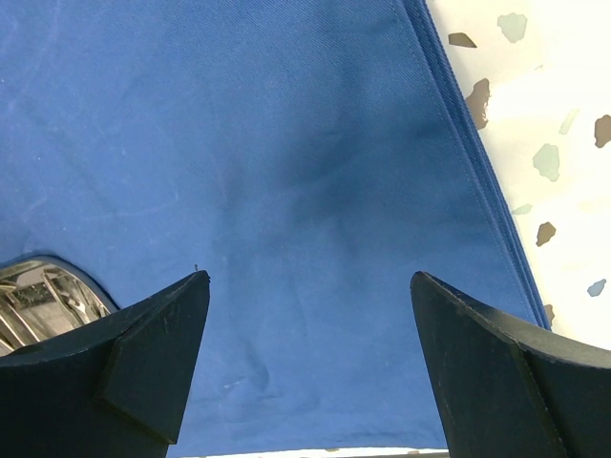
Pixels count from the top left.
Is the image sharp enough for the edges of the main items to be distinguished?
Yes, the image is reasonably sharp and the edges of the main items are clearly distinguishable.

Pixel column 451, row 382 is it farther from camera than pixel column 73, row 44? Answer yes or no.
no

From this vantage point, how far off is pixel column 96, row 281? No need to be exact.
roughly 25 cm

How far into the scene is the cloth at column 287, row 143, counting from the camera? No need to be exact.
roughly 17 cm

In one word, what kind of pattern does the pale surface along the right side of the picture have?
Speckled

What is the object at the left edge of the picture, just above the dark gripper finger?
A shiny metallic tray or dish, partly visible

